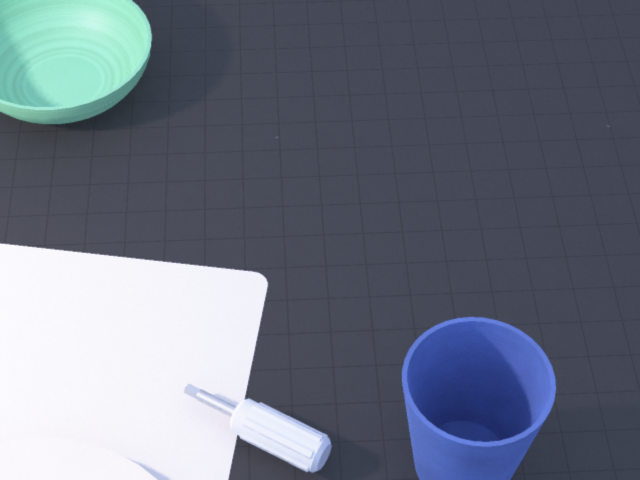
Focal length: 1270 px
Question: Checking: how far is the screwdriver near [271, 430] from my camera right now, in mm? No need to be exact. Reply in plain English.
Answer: That's 816 mm.

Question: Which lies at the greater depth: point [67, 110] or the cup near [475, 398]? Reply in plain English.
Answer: Point [67, 110] is further.

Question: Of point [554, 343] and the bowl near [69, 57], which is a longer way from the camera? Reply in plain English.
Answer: It would be the bowl near [69, 57].

